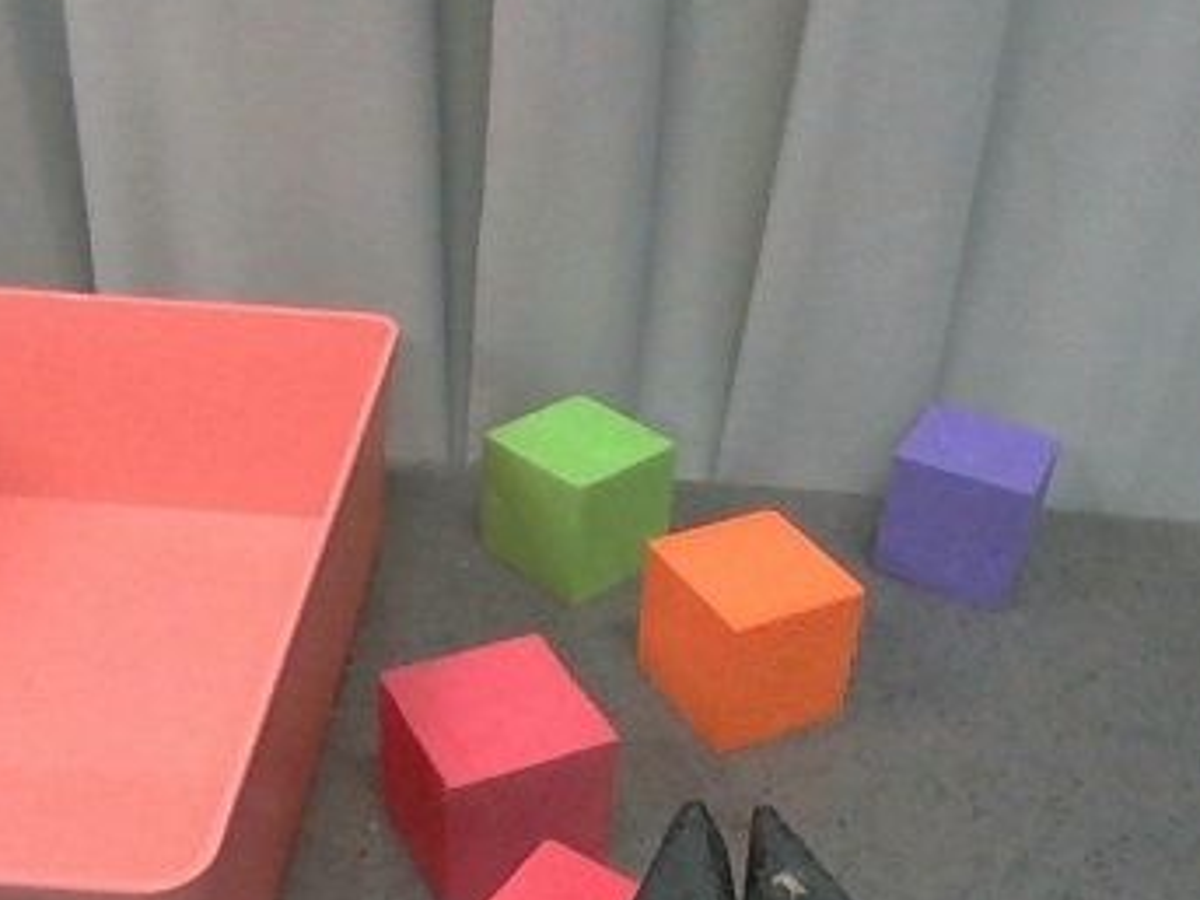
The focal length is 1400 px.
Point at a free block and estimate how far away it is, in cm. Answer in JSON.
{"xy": [746, 635], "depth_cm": 49.8}
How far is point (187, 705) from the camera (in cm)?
53.6
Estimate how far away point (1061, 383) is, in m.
0.662
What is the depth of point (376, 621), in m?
0.594
